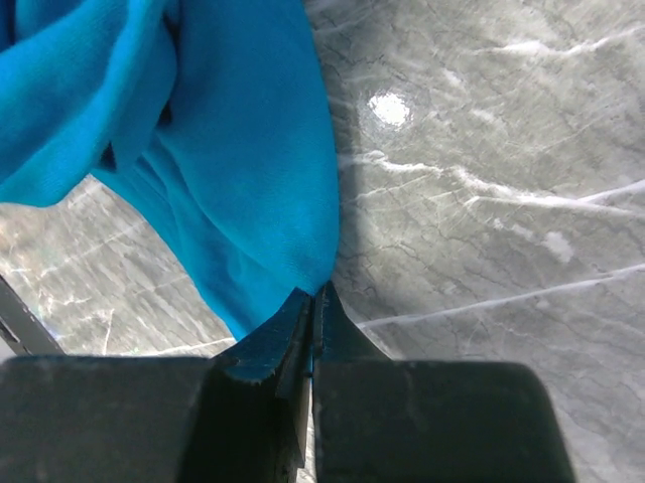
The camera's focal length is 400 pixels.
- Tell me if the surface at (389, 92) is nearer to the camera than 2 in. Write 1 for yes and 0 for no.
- 0
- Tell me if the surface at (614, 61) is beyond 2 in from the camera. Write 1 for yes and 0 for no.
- 1
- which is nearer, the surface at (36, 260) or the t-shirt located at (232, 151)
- The t-shirt located at (232, 151)
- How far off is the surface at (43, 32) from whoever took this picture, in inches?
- 3.1 in
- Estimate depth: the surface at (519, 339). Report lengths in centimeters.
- 11.9 cm
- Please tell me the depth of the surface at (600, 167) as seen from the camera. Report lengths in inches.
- 3.6 in
